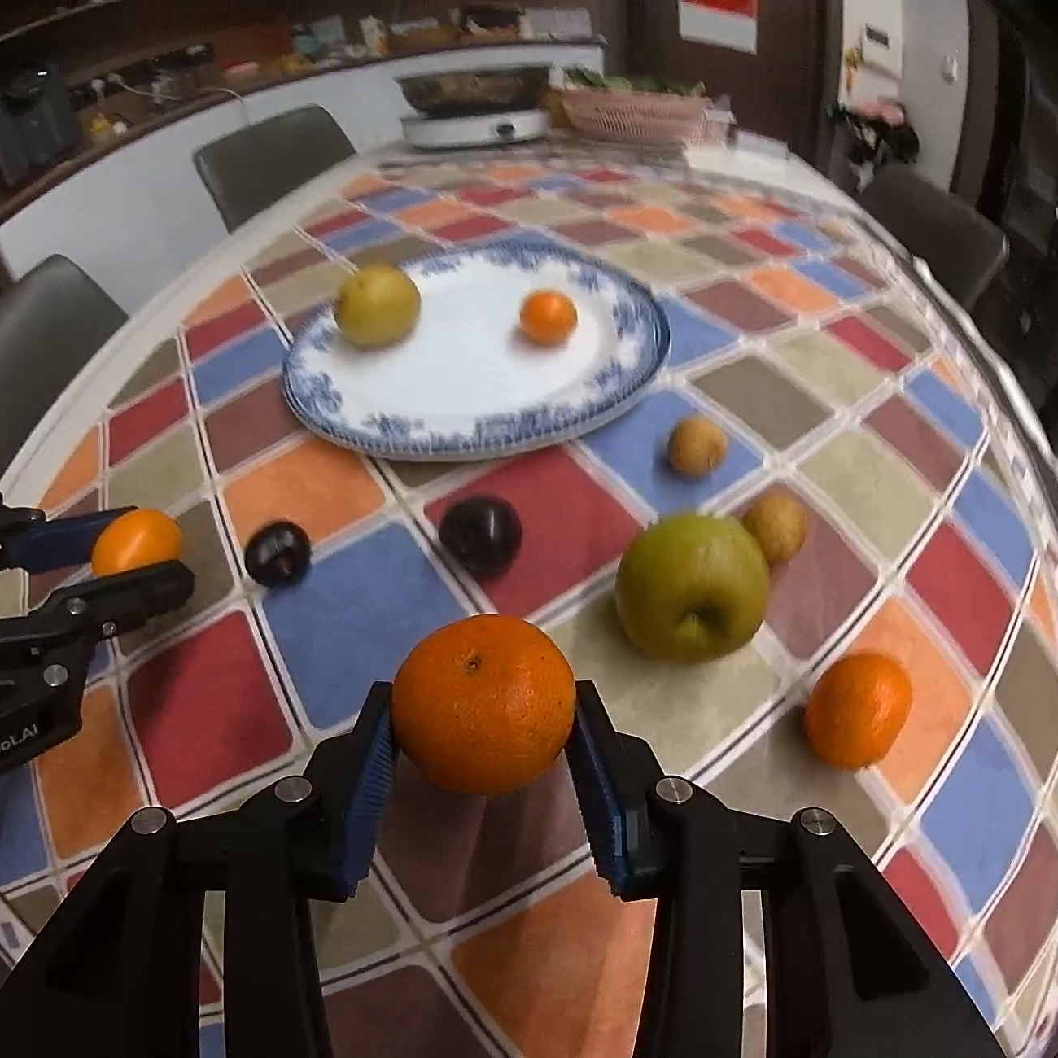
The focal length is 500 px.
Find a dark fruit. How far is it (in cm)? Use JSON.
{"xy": [481, 534], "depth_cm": 17.2}
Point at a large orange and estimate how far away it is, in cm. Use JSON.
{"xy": [485, 688], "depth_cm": 9.6}
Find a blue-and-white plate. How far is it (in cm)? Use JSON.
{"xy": [463, 387], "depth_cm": 24.2}
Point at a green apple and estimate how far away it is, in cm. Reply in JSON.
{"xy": [693, 578], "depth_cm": 13.1}
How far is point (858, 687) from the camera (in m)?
0.12
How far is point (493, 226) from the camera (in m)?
0.37
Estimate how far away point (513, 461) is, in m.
0.22
